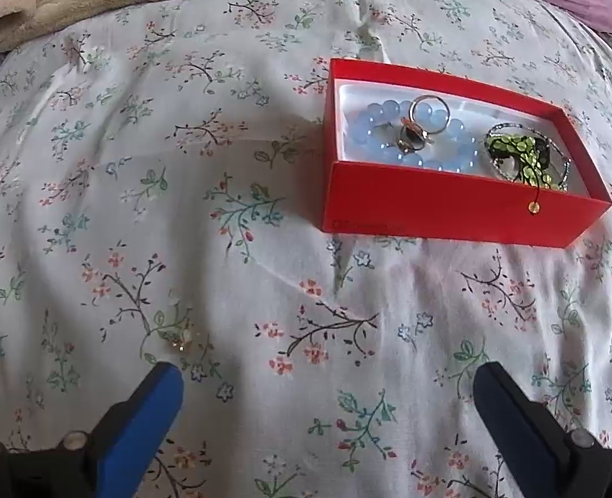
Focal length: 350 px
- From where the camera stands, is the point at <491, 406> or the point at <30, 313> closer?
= point at <491, 406>
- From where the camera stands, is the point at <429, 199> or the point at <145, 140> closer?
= point at <429, 199>
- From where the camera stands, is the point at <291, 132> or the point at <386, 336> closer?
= point at <386, 336>
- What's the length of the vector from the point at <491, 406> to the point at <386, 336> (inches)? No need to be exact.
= 3
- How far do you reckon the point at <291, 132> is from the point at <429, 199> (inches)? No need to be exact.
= 4
